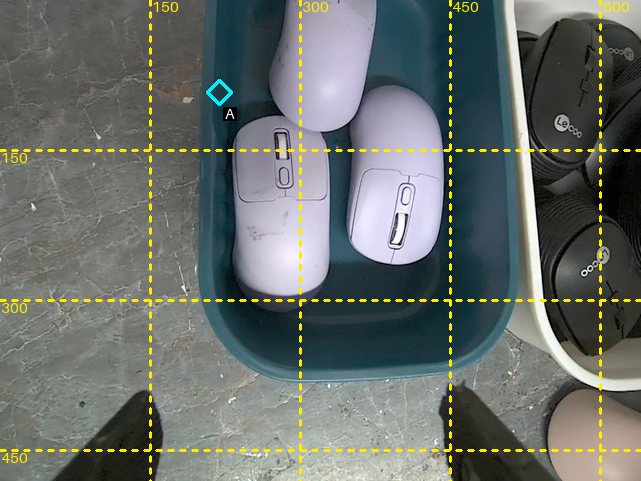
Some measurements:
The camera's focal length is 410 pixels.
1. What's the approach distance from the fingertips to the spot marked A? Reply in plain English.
Only counting the approach direction, the spot marked A is forward of the fingertip plane by 15.1 cm.
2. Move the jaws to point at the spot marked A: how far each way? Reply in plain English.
Relative to where the gripper currently aims, the spot marked A lies 4.4 cm to the left and 3.3 cm up.
